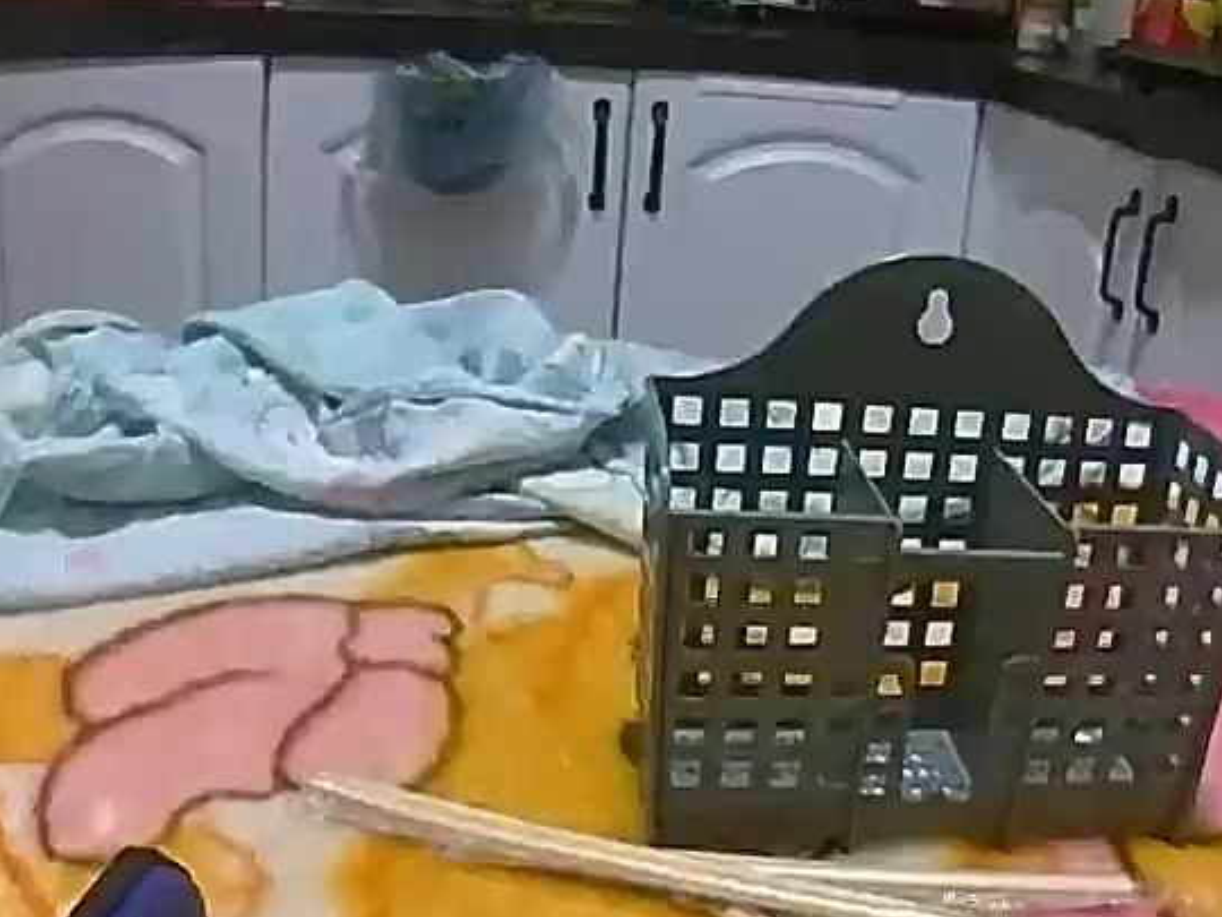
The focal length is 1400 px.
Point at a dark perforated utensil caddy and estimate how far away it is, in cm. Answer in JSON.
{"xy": [953, 589], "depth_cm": 38.7}
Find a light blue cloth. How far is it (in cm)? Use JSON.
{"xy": [98, 456], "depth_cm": 52.9}
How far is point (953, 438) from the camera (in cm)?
43.4
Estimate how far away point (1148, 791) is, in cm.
41.3
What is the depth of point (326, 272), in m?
1.51
